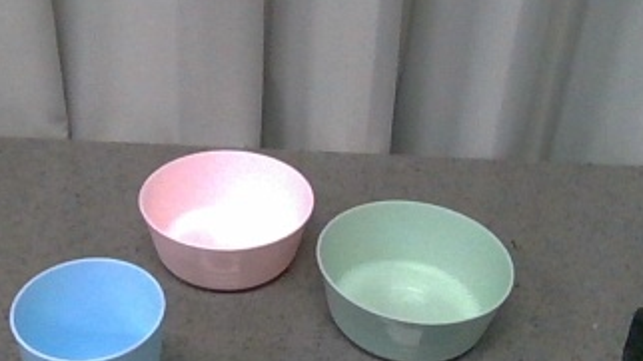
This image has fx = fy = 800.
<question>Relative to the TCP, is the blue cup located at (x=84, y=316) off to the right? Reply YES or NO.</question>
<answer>NO</answer>
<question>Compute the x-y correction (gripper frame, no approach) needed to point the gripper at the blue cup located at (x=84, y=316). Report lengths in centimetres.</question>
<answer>left 8.1cm, then down 22.5cm</answer>
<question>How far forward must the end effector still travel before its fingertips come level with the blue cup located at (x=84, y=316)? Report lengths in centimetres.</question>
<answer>25.4cm</answer>
